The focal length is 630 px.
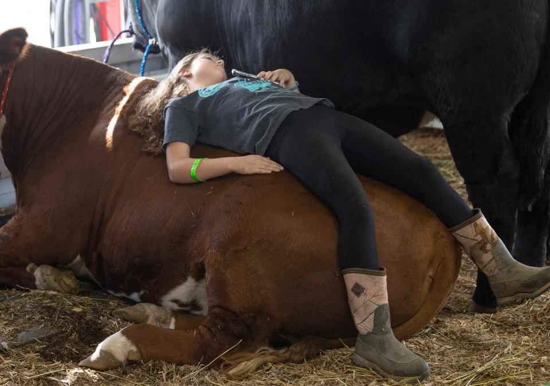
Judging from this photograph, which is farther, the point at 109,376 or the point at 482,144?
the point at 482,144

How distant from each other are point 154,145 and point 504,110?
158cm

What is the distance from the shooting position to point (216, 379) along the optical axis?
224cm

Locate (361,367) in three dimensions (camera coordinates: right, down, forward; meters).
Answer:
(0.32, 0.64, 2.31)

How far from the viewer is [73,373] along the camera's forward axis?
7.48 ft

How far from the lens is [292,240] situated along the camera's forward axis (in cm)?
242

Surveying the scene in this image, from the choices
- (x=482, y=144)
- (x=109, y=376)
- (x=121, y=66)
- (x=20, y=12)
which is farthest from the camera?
(x=20, y=12)

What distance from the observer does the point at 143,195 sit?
2836 millimetres

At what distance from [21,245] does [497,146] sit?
2.25 m

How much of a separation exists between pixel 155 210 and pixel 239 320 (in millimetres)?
657

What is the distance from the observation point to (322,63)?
3.43m

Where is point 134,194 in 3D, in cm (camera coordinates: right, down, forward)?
(-64, 1, 288)

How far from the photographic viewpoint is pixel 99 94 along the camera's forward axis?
10.9ft

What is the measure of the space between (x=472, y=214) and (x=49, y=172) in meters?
1.98

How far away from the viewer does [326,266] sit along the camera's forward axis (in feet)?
7.86

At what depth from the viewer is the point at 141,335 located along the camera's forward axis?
2381 mm

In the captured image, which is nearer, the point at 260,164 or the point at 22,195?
the point at 260,164

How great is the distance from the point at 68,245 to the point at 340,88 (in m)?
1.63

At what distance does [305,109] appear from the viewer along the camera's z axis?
2.69 meters

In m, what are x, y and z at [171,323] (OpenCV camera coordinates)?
(-0.45, 0.57, 2.74)

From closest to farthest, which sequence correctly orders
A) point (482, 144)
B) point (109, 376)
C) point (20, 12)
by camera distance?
point (109, 376) → point (482, 144) → point (20, 12)

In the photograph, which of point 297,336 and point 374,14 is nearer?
point 297,336

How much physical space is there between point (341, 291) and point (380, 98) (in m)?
1.32
